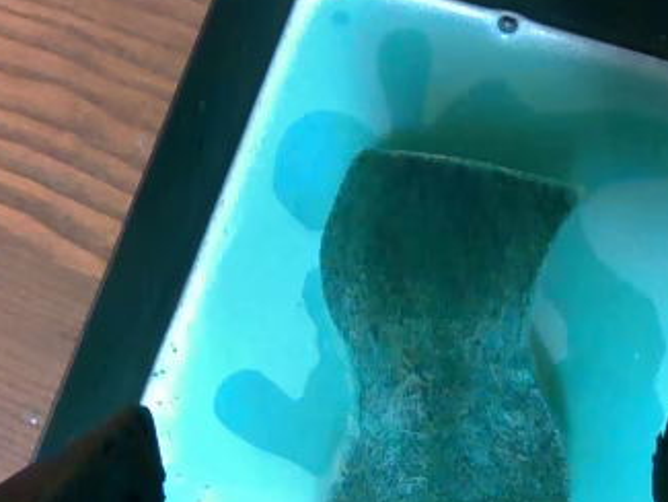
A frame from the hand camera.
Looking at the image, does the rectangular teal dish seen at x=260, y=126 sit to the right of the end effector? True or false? False
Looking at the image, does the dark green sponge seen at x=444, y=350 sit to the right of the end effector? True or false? True
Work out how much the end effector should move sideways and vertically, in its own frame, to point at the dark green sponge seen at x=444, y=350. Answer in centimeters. right 1.0 / down 3.5
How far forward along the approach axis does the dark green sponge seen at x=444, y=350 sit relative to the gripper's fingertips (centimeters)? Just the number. 6.7
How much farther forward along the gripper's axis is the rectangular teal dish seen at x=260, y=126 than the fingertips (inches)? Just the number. 5.2
